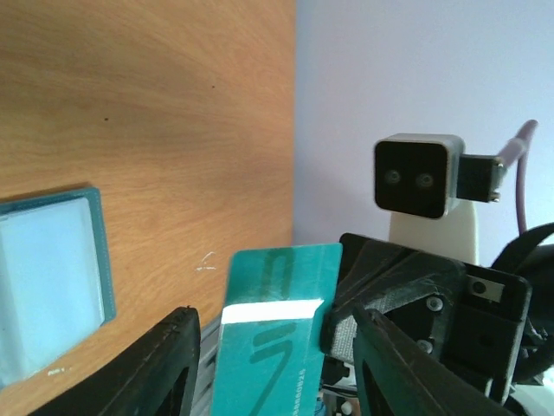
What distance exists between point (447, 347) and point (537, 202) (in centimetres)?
62.3

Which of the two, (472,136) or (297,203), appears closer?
(472,136)

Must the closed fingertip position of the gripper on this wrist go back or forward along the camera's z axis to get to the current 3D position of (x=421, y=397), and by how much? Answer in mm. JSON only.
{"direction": "back", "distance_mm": 41}

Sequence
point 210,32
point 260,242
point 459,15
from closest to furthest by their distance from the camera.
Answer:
point 210,32
point 260,242
point 459,15

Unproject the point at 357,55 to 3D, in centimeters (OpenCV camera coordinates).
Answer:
(17.5, -31.3, 70.6)

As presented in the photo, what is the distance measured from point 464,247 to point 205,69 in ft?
1.060

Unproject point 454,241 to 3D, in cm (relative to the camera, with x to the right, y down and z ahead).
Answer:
(9.6, 1.9, 17.8)

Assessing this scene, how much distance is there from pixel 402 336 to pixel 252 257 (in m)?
0.050

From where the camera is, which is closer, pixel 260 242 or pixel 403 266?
pixel 403 266

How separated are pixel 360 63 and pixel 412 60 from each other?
0.334 feet

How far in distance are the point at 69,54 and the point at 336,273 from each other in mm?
225

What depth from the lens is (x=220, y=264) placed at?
44.1cm

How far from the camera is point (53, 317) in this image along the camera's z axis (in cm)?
20.9

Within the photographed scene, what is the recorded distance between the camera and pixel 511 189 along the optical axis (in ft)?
1.990

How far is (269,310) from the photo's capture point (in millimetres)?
111

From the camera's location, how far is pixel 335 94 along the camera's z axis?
2.386 ft

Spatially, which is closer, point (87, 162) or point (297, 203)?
point (87, 162)

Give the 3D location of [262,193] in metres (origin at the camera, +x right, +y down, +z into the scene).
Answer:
(-0.019, -0.020, 0.572)

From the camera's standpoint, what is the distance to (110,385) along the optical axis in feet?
0.185

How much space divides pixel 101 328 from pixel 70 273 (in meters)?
0.064

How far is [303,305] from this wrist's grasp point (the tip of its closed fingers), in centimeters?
2.3

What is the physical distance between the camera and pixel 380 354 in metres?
0.072

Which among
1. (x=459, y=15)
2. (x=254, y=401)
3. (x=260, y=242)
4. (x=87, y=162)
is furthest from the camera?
(x=459, y=15)

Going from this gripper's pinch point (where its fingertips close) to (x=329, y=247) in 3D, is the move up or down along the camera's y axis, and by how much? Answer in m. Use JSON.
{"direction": "up", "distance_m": 0.019}

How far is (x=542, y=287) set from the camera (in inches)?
7.82

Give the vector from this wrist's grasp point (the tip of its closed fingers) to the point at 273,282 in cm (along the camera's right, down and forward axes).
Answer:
(-0.1, -0.9, 1.5)

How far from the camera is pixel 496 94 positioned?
0.635 metres
